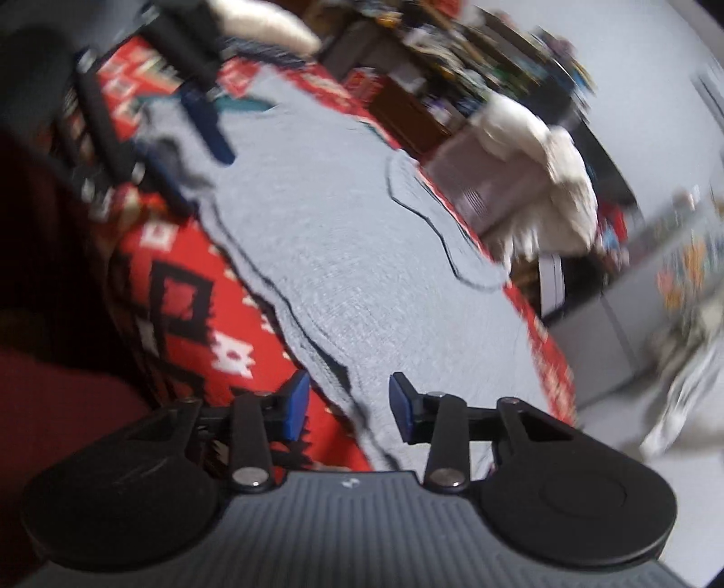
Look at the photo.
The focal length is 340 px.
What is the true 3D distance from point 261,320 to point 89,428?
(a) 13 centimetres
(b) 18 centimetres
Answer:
a
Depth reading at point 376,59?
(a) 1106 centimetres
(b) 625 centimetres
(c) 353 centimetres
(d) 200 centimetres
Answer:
d
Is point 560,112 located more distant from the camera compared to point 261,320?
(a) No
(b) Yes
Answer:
b
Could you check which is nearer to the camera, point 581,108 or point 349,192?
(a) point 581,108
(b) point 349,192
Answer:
b
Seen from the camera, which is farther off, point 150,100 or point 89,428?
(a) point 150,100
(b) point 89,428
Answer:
a
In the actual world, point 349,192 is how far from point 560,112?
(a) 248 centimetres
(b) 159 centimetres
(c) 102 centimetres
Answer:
b
